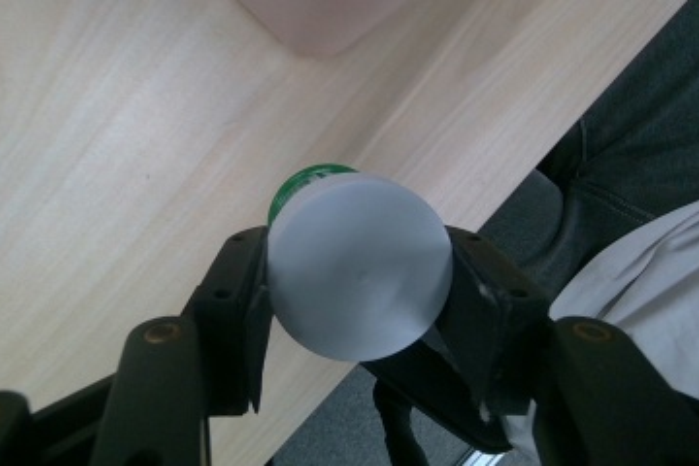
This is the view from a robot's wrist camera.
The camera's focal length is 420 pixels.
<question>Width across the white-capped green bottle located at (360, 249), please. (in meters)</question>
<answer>0.039 meters.</answer>
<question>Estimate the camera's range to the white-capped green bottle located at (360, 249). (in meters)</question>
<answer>0.089 meters.</answer>
